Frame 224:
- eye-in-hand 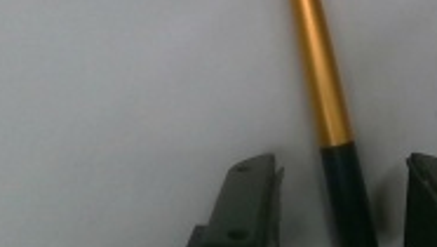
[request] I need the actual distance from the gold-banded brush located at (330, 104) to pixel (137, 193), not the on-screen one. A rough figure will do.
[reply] ~4 cm
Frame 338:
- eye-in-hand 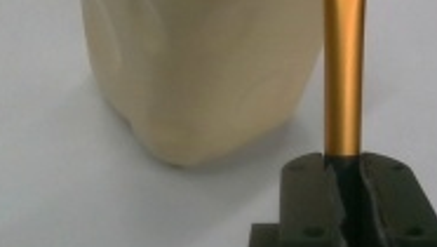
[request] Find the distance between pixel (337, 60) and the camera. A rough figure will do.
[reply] ~8 cm
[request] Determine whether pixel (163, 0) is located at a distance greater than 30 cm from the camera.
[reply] nope
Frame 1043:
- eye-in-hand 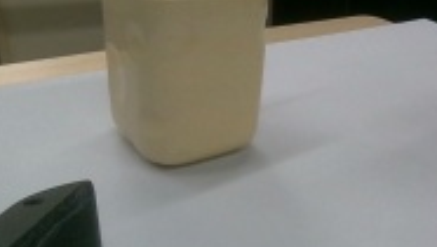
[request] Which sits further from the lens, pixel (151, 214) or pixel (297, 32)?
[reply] pixel (297, 32)
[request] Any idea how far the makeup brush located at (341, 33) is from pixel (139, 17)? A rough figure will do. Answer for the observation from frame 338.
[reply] ~10 cm
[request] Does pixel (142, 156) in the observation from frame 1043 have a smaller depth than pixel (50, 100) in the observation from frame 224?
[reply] nope
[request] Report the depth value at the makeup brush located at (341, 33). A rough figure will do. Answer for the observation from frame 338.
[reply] ~8 cm
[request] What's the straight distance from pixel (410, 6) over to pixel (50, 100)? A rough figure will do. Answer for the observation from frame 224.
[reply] ~8 cm
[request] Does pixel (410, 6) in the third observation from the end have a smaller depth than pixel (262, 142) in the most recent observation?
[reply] yep
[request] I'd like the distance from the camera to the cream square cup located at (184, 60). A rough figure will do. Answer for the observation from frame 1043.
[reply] ~29 cm
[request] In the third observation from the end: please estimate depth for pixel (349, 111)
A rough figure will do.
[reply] ~11 cm
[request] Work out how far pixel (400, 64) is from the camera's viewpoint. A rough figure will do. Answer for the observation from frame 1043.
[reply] ~52 cm
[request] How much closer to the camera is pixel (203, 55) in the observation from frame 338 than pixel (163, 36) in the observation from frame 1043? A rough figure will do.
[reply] 11 cm
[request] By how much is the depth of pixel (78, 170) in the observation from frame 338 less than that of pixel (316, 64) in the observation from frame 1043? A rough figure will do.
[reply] 28 cm
